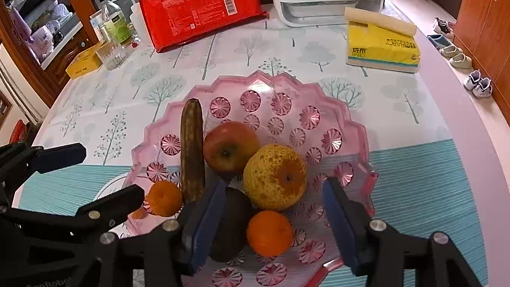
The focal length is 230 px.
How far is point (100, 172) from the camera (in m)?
0.316
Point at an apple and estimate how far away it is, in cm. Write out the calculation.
Pixel: (228, 147)
Endpoints: (212, 169), (244, 124)
Apparent span = sqrt((244 - 212)^2 + (169 - 124)^2) = 55 px
Real span ≈ 6.5 cm
Distance = focal length * real span / apparent span = 230 * 6.5 / 55 = 27.2 cm
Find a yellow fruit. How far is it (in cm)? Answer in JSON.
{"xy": [275, 175], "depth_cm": 21.2}
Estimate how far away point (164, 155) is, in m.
0.268
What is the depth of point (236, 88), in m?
0.305
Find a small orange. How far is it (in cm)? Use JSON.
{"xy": [269, 232], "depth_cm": 18.5}
